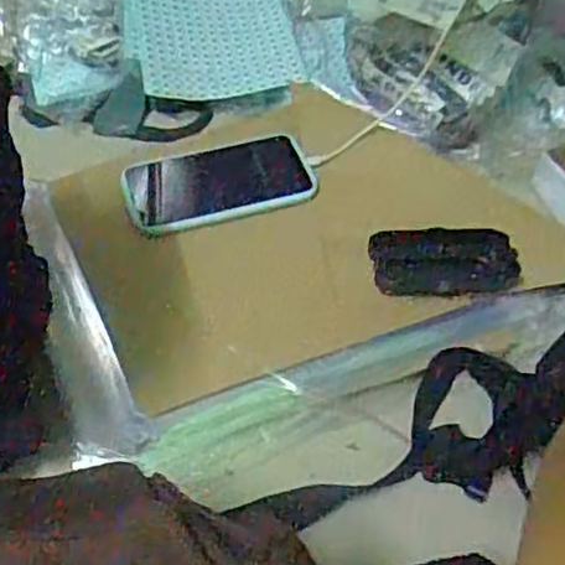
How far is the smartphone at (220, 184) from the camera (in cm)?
67.5
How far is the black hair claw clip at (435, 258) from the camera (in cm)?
61.5
